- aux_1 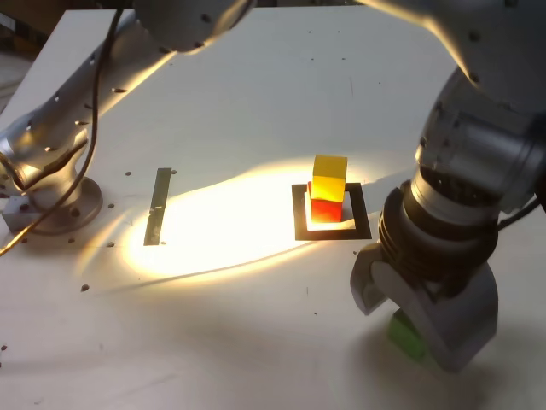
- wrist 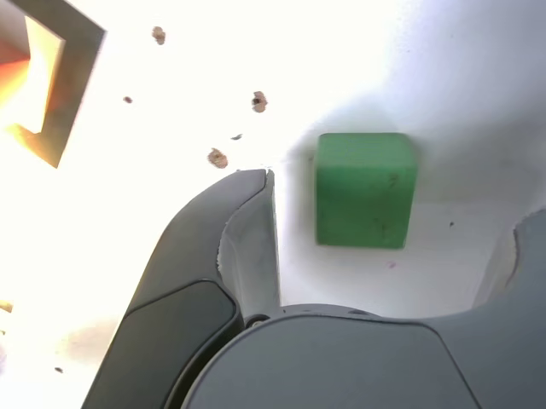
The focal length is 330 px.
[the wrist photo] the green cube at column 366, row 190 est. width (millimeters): 39
